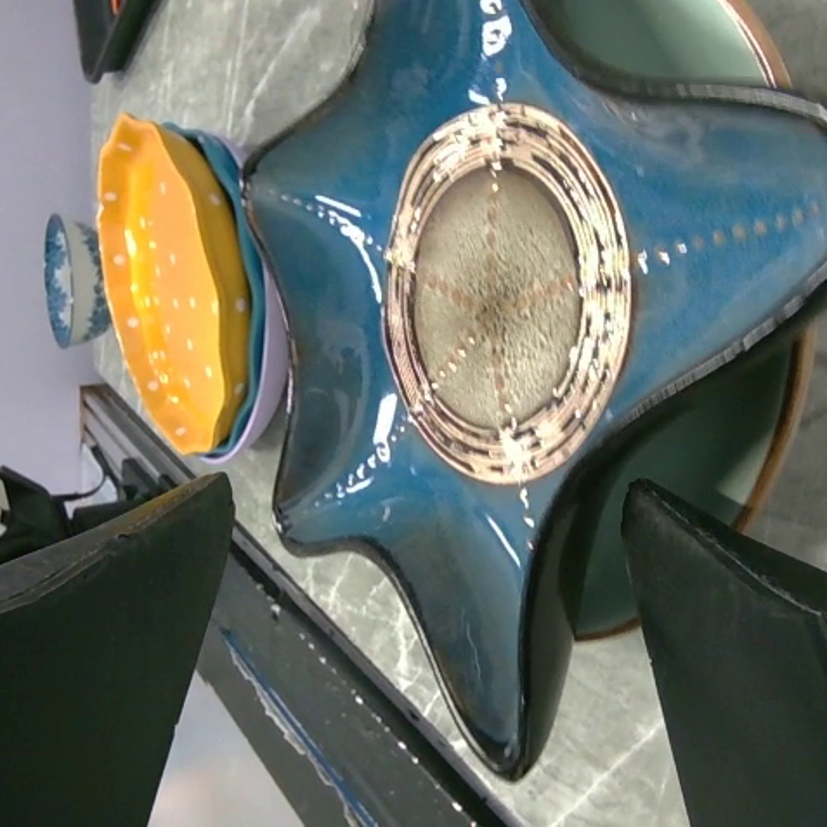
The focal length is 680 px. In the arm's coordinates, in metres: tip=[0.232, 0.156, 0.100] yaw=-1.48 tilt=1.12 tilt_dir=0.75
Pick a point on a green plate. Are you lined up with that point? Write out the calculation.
Green plate: pixel (651, 33)
Where the gripper would land if lowered straight down: (563, 469)
Gap right in the image ≈ 0.029 m
Gap up in the image ≈ 0.097 m
Image right, in the arm's axes = (cos(yaw), sin(yaw)) = (cos(-1.48), sin(-1.48)) = (0.091, -0.996)
Image up, in the arm's axes = (-sin(yaw), cos(yaw)) = (0.996, 0.091)
Move = gap right × image right + gap up × image up = 0.029 × (0.091, -0.996) + 0.097 × (0.996, 0.091) = (0.099, -0.020) m
New position = tip + move = (0.232, 0.156) + (0.099, -0.020) = (0.331, 0.136) m
Length of the move = √(0.099² + (-0.020)²) = 0.101 m
Lined up (within 0.02 m)? 0.101 ≥ 0.02, so no
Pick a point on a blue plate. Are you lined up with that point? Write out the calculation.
Blue plate: pixel (255, 307)
Where the gripper would land if lowered straight down: (563, 469)
Gap right in the image ≈ -0.211 m
Gap up in the image ≈ 0.052 m
Image right, in the arm's axes = (cos(yaw), sin(yaw)) = (cos(-1.48), sin(-1.48)) = (0.091, -0.996)
Image up, in the arm's axes = (-sin(yaw), cos(yaw)) = (0.996, 0.091)
Move = gap right × image right + gap up × image up = -0.211 × (0.091, -0.996) + 0.052 × (0.996, 0.091) = (0.033, 0.215) m
New position = tip + move = (0.232, 0.156) + (0.033, 0.215) = (0.265, 0.371) m
Length of the move = √(0.033² + 0.215²) = 0.218 m
Lined up (within 0.02 m)? 0.218 ≥ 0.02, so no
